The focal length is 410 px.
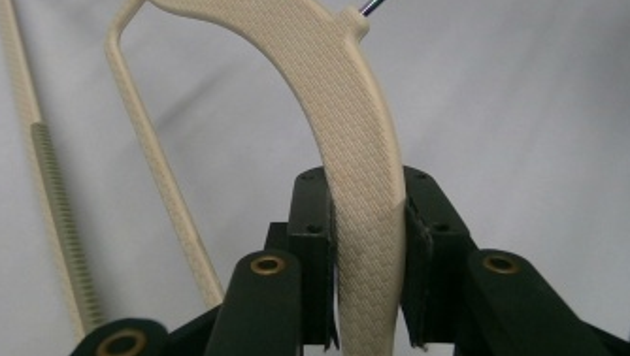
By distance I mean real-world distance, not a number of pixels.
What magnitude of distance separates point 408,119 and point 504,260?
134 millimetres

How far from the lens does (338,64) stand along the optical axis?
0.083 meters

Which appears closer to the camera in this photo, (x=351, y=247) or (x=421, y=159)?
(x=351, y=247)

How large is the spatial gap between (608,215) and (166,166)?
0.632ft

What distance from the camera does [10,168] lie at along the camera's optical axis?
0.165 meters

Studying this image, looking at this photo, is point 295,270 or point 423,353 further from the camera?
point 423,353

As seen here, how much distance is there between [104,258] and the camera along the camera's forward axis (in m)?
0.150

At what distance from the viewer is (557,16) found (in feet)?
0.802

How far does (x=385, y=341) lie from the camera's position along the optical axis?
83mm

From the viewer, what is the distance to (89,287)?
143mm

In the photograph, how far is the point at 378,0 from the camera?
0.237 metres

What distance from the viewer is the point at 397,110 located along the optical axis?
197mm

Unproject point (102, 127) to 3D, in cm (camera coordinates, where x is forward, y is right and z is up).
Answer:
(17.8, -9.3, 2.2)

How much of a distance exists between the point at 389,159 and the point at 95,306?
4.67 inches

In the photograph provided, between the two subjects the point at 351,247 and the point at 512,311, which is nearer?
the point at 512,311

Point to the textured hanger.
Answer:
[334,72]

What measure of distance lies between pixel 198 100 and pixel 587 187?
183mm

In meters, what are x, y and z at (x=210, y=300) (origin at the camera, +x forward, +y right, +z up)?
(0.142, -0.036, -0.043)
